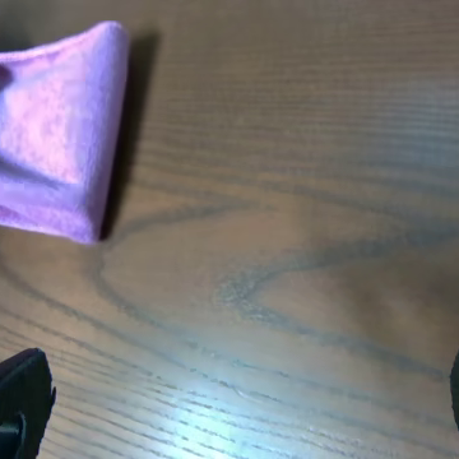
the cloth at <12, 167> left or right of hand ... left
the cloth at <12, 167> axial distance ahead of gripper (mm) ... 168
